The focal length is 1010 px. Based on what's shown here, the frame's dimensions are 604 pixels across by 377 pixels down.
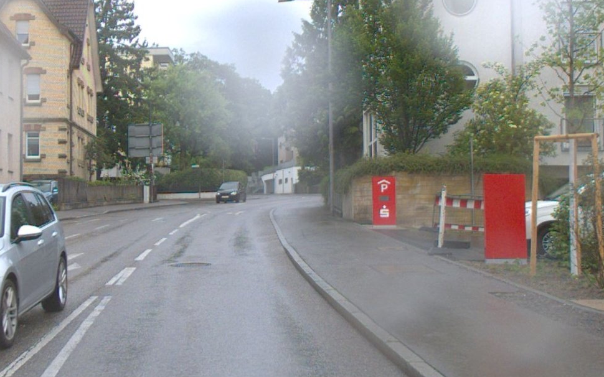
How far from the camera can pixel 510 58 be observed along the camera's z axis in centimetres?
3601

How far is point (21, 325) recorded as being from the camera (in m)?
9.40

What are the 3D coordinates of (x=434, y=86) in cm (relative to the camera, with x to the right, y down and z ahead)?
(431, -320, 3349)

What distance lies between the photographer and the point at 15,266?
894 centimetres

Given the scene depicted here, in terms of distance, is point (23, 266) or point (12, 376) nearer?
point (12, 376)

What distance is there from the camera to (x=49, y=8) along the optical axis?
61.0 metres

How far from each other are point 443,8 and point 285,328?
2718 cm

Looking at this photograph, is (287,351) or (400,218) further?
(400,218)

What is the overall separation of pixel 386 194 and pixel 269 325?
1878 cm

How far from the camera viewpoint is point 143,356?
8.80 meters

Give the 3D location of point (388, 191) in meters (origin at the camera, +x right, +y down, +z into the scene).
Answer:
(2.46, 0.07, 29.17)

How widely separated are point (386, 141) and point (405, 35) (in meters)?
3.50

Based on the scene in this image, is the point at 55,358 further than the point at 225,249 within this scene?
No

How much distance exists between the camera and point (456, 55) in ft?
118

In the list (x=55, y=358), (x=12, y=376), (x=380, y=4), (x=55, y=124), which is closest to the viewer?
(x=12, y=376)

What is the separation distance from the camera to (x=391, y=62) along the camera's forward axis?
108 feet

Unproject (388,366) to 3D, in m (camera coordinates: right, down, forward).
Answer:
(0.70, 1.38, 8.35)

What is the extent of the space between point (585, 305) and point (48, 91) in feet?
158

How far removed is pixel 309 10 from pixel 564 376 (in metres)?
41.2

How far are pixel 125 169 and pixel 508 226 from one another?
2391 inches

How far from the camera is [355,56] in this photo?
33387 millimetres

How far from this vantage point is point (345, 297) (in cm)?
1224

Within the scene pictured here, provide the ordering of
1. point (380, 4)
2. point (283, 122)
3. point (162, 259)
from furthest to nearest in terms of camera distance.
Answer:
point (283, 122), point (380, 4), point (162, 259)
